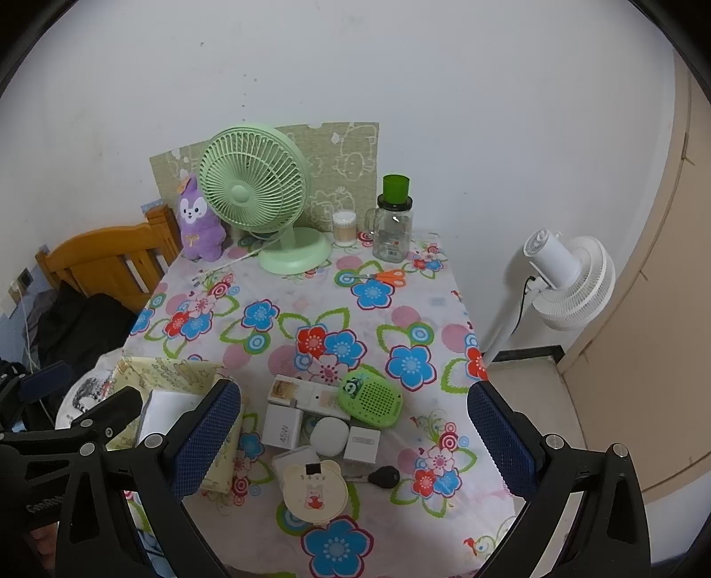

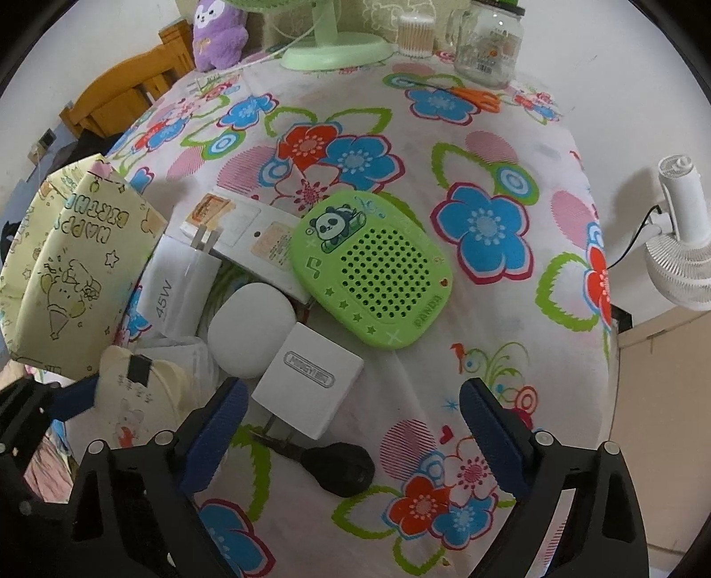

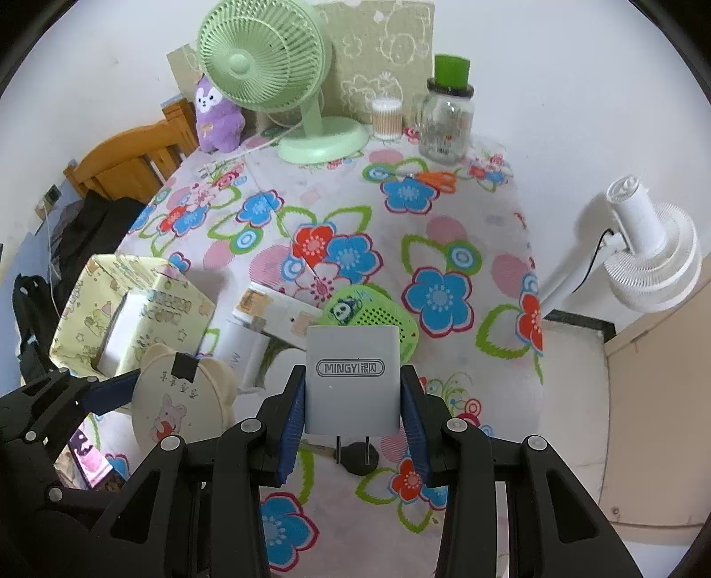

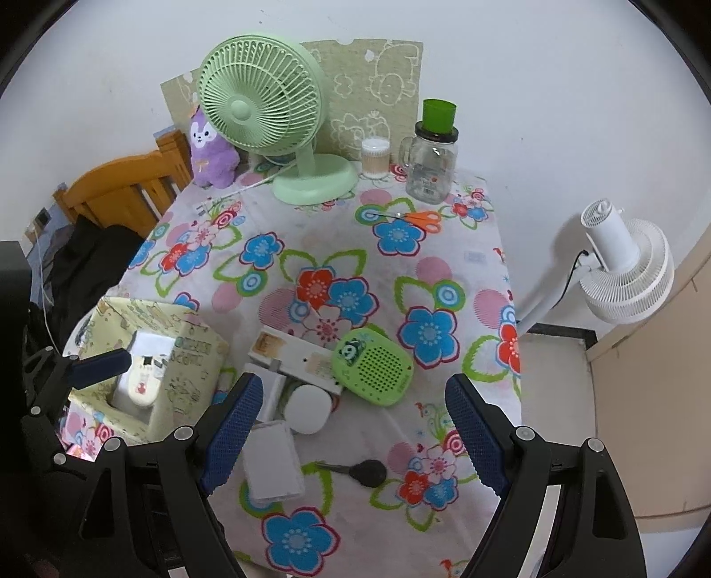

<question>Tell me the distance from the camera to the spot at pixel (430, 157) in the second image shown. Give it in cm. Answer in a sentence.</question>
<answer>The z-distance from the camera to the spot at pixel (430, 157) in the second image shown is 19.8 cm.</answer>
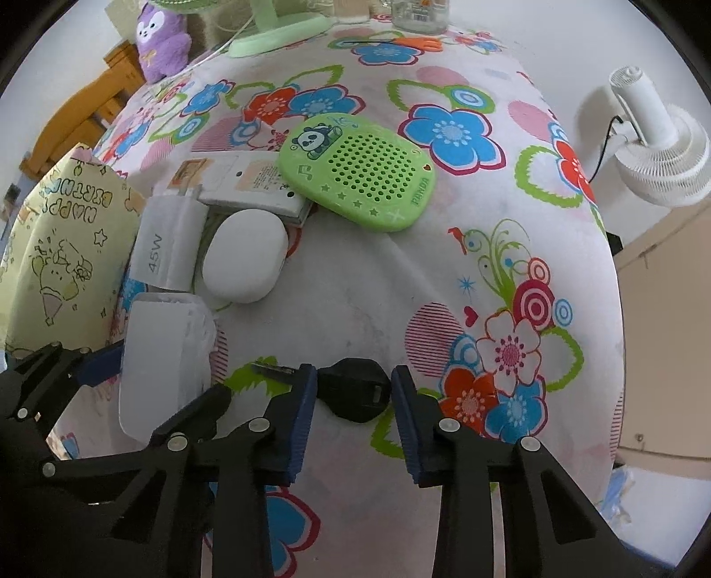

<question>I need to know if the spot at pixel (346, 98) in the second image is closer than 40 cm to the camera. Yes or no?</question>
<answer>yes</answer>
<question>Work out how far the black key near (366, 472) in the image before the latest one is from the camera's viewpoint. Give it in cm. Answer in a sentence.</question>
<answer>The distance from the camera to the black key near (366, 472) in the image before the latest one comes out to 24.9 cm.</answer>
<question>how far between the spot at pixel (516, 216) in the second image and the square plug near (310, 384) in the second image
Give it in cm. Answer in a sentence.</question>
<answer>The square plug near (310, 384) in the second image lies at a distance from the spot at pixel (516, 216) in the second image of about 18.6 cm.</answer>
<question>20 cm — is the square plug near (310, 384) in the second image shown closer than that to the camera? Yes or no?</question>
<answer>yes</answer>
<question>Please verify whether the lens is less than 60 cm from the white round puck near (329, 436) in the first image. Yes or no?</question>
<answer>yes</answer>
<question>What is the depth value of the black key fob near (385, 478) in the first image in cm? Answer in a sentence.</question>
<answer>The black key fob near (385, 478) in the first image appears at a camera distance of 29.6 cm.</answer>
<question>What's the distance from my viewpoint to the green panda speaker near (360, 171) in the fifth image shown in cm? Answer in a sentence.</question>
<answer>The distance from the camera to the green panda speaker near (360, 171) in the fifth image shown comes out to 14.0 cm.</answer>
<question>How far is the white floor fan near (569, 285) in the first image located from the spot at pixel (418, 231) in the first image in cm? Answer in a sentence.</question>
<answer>Going straight from the white floor fan near (569, 285) in the first image to the spot at pixel (418, 231) in the first image covers 44.6 cm.</answer>
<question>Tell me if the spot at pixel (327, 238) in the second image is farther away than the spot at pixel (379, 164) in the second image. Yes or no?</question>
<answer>no</answer>
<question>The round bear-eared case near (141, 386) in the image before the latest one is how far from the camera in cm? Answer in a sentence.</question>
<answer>Judging by eye, the round bear-eared case near (141, 386) in the image before the latest one is 28.4 cm from the camera.</answer>
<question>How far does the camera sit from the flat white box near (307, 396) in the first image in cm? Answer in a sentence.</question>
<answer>The camera sees the flat white box near (307, 396) in the first image at a depth of 36.6 cm.</answer>
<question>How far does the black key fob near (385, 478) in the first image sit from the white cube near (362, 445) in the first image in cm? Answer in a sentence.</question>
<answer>The white cube near (362, 445) in the first image and the black key fob near (385, 478) in the first image are 5.5 cm apart.</answer>
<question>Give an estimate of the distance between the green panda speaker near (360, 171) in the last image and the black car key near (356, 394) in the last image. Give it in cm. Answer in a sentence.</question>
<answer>The Euclidean distance from the green panda speaker near (360, 171) in the last image to the black car key near (356, 394) in the last image measures 11.6 cm.</answer>
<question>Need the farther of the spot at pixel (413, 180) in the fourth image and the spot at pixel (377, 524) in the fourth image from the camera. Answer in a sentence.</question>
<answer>Of the pair the spot at pixel (413, 180) in the fourth image and the spot at pixel (377, 524) in the fourth image, the one farther out is the spot at pixel (413, 180) in the fourth image.</answer>
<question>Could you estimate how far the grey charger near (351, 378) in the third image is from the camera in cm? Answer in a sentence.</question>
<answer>Looking through the camera, the grey charger near (351, 378) in the third image is about 10.5 cm away.</answer>
